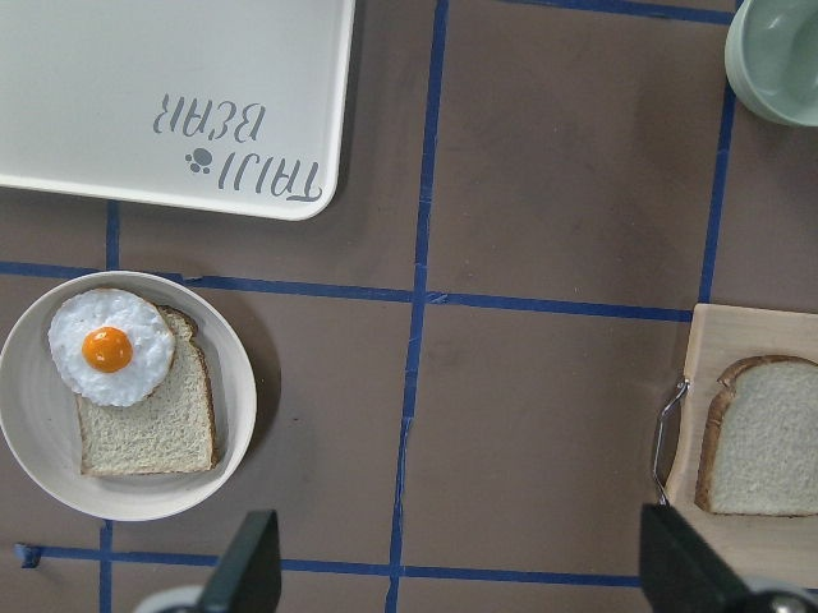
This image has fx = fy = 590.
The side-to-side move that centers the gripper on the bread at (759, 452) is twenty-seven centimetres to the right.
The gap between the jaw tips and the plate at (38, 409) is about forty-four centimetres.
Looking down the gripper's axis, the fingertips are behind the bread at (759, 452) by thirty-two centimetres.
